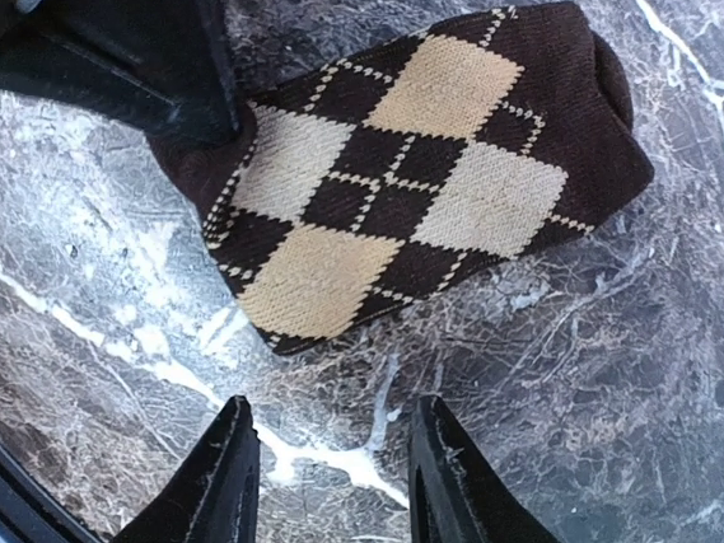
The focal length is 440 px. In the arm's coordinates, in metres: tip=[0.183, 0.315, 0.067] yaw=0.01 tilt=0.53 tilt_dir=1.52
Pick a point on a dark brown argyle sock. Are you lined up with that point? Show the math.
Dark brown argyle sock: at (463, 146)
Spot straight below the gripper: (332, 341)
Error right in the picture ~ 0.040 m
Error up in the picture ~ 0.058 m
Picture right, in the arm's axes = (cos(yaw), sin(yaw)) = (cos(0.01), sin(0.01)) = (1.000, 0.010)
Picture up, in the arm's axes = (-sin(yaw), cos(yaw)) = (-0.010, 1.000)
Move = error right * picture right + error up * picture up = 0.040 * (1.000, 0.010) + 0.058 * (-0.010, 1.000) = (0.039, 0.058) m
New position = tip + move = (0.183, 0.315) + (0.039, 0.058) = (0.222, 0.373) m
Distance to move = sqrt(0.039**2 + 0.058**2) = 0.070 m
Lined up (within 0.02 m)? 0.070 >= 0.02, so no
